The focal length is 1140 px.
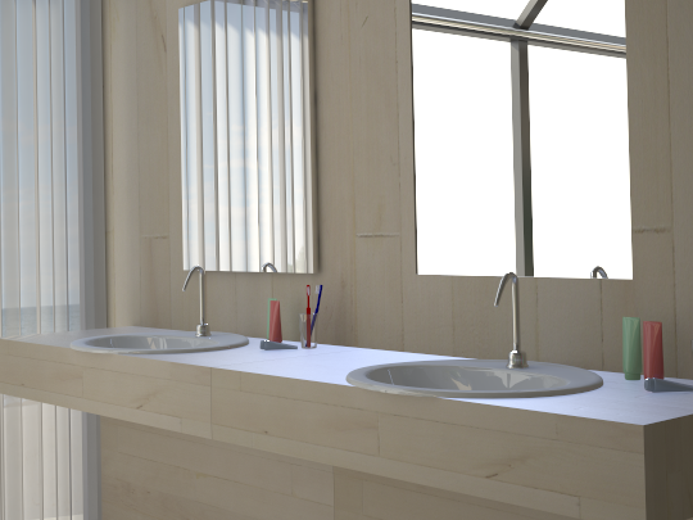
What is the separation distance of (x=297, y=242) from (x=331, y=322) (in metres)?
0.26

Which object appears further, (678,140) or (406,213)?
(406,213)

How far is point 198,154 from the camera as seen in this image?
3666mm

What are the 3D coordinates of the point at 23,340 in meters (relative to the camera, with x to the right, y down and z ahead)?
(-1.01, 0.25, 3.54)

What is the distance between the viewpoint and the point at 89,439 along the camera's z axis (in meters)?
4.04

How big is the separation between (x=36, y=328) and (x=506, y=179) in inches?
72.7

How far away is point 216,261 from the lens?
361cm

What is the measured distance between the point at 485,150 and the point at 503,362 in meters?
0.53

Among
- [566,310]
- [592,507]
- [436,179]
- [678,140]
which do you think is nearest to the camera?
[592,507]

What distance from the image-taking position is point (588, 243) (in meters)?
2.61

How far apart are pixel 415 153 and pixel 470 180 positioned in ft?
0.67

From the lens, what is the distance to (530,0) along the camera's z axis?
2.70 m

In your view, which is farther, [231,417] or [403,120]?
[403,120]

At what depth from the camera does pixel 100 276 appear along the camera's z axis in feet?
13.2

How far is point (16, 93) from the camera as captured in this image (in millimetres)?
3771

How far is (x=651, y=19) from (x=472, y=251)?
724 mm

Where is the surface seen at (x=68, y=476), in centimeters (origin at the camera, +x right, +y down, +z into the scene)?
(-96, 75, 393)

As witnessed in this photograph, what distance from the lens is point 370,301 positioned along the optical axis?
3.13 meters

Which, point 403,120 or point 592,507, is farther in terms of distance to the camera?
point 403,120

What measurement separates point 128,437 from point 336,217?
1.17 metres

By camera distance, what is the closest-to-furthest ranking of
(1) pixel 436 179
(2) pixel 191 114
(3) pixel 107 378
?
(1) pixel 436 179 → (3) pixel 107 378 → (2) pixel 191 114

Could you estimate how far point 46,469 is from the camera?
12.8ft

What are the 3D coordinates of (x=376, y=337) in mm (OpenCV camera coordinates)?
(81, 209, 3121)
